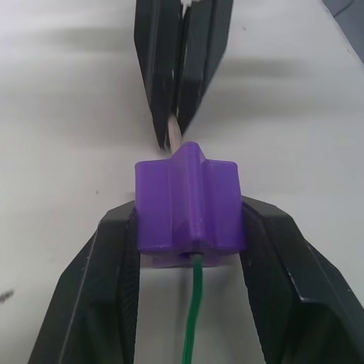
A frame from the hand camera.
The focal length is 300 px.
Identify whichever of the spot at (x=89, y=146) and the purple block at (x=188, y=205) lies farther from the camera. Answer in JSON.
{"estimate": "spot at (x=89, y=146)"}
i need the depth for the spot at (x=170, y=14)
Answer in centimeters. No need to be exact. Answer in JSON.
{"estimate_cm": 10}
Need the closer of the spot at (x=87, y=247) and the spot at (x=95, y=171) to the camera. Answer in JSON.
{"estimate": "spot at (x=87, y=247)"}
